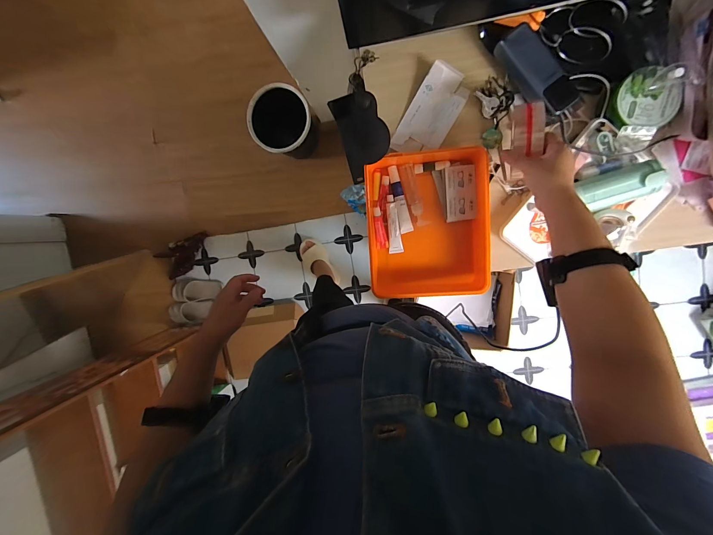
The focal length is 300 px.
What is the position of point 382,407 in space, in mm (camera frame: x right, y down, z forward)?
(18, 97, 208)

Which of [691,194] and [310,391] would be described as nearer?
[310,391]

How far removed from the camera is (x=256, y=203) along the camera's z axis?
136.8 centimetres

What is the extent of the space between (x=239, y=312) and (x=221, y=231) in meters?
1.05

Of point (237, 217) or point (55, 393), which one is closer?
point (55, 393)

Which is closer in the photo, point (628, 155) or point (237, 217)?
point (628, 155)

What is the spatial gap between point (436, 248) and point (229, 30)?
1403 millimetres

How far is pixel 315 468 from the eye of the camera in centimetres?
19.1

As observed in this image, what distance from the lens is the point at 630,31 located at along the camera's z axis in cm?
48.6

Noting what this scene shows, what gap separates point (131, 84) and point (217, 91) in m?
0.38

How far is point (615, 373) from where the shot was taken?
299 millimetres

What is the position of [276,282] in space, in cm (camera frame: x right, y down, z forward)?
(-38.4, 7.1, 143.5)

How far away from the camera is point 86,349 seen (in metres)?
1.70

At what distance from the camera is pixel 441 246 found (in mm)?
617

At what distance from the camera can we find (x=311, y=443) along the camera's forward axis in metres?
0.20

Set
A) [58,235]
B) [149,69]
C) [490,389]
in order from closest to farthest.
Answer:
1. [490,389]
2. [149,69]
3. [58,235]

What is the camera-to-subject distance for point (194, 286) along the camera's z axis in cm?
146.5

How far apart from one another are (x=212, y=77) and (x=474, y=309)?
1551 millimetres

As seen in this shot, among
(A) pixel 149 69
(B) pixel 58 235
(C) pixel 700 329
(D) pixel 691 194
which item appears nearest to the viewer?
(D) pixel 691 194

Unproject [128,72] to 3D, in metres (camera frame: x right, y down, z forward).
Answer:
(-1.017, -0.869, 1.336)

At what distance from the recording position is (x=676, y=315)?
1210 millimetres

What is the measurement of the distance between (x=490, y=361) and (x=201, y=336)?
129.5 centimetres

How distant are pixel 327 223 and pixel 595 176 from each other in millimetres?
992
